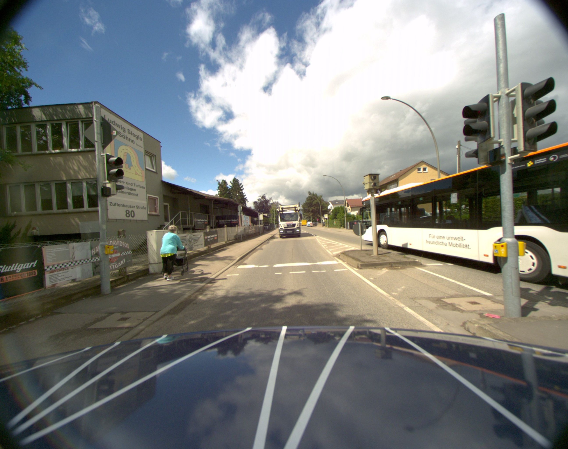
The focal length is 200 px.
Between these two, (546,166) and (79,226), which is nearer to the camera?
(546,166)

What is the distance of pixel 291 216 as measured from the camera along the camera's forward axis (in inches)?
917

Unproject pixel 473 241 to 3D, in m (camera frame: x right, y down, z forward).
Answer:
(5.16, 0.39, 5.48)

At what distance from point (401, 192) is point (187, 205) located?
18103 mm

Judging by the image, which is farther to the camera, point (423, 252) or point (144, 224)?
point (144, 224)

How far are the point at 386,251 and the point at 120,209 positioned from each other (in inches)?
593

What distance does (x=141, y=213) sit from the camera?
43.7 ft

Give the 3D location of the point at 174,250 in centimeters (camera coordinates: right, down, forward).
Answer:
(-320, 68, 575)

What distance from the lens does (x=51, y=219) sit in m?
10.7

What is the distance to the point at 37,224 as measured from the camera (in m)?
10.8

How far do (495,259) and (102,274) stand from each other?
7.19 metres

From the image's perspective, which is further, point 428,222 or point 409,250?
point 428,222

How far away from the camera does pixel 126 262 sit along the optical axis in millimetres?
5533

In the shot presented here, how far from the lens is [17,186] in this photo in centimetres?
1081

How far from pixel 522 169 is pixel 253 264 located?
25.6 feet

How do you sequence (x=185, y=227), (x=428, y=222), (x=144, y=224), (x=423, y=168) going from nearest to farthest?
(x=428, y=222), (x=144, y=224), (x=185, y=227), (x=423, y=168)

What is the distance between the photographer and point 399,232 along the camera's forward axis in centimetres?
885

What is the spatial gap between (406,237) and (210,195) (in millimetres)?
17158

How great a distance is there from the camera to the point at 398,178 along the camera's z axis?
39.4m

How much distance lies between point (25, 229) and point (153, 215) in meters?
5.95

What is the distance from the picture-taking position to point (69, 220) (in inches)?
421

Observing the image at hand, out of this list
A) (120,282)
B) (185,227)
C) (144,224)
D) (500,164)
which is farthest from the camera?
(185,227)

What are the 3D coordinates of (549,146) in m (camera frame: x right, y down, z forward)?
(3.09, -0.94, 2.34)
